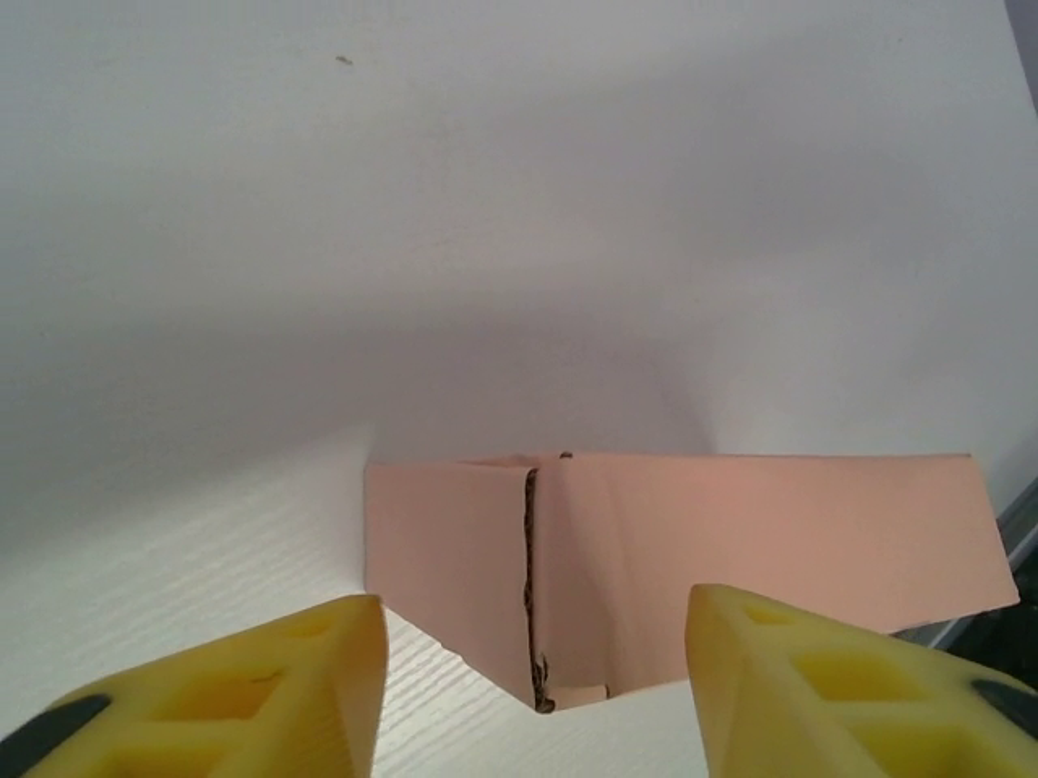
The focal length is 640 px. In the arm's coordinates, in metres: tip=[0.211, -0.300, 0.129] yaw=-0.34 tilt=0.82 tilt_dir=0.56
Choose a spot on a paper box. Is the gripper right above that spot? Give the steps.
Paper box: pixel (549, 568)
Going straight down, the gripper lands at: (526, 624)
Error right in the image ≈ 0.005 m
Error up in the image ≈ 0.008 m
Image right, in the arm's axes = (cos(yaw), sin(yaw)) = (cos(-0.34), sin(-0.34)) = (0.943, -0.333)
Image up, in the arm's axes = (-sin(yaw), cos(yaw)) = (0.333, 0.943)
Move = error right * image right + error up * image up = 0.005 * (0.943, -0.333) + 0.008 * (0.333, 0.943) = (0.007, 0.006) m
Goal = tip + move = (0.211, -0.300) + (0.007, 0.006) = (0.218, -0.294) m
Distance to move = sqrt(0.007^2 + 0.006^2) = 0.009 m
Lined up (within 0.02 m)? 0.009 < 0.02, so yes
